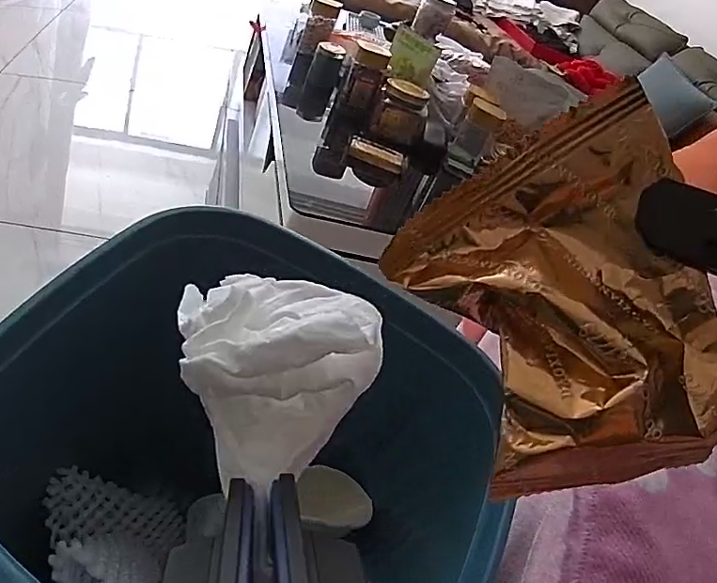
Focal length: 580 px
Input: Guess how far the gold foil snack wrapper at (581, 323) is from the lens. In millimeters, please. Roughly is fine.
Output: 125mm.
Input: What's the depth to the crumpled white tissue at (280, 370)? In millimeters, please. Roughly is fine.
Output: 130mm.
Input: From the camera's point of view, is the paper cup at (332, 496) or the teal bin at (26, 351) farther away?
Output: The paper cup.
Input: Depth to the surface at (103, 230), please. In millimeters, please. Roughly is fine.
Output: 1180mm.
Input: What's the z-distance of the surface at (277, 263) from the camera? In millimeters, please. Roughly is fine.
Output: 255mm.
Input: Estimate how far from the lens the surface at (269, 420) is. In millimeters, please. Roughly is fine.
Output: 128mm.
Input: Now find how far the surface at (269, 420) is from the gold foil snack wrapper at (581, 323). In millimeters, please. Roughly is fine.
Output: 75mm.
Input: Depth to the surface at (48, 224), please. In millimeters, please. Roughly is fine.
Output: 1126mm.
